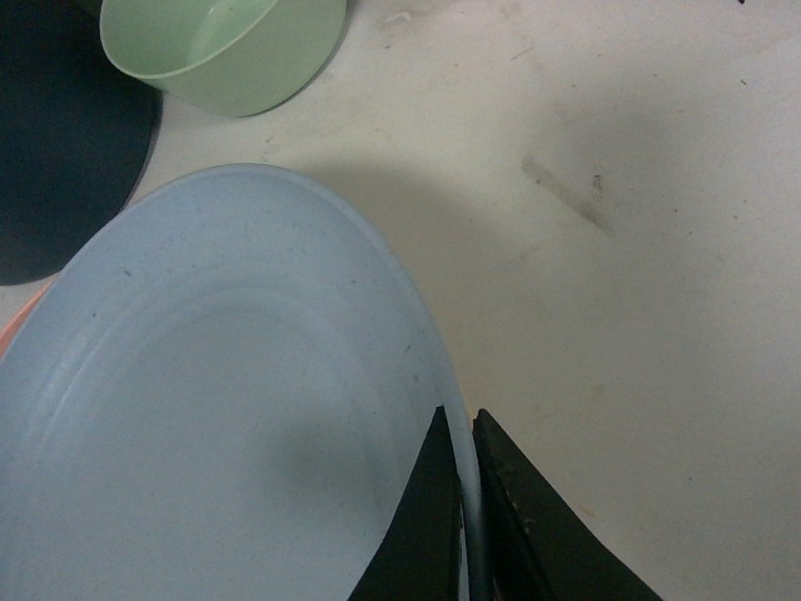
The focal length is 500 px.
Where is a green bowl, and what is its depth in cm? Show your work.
Pixel: (234, 56)
Opposite edges: (109, 58), (326, 58)
Apparent size = 326 - 109 = 217 px
Real size ≈ 9.3 cm
Depth = focal length * real size / apparent size = 500 * 9.3 / 217 = 21.4 cm
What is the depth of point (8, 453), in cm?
18.1
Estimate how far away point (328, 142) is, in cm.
21.8
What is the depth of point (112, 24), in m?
0.226
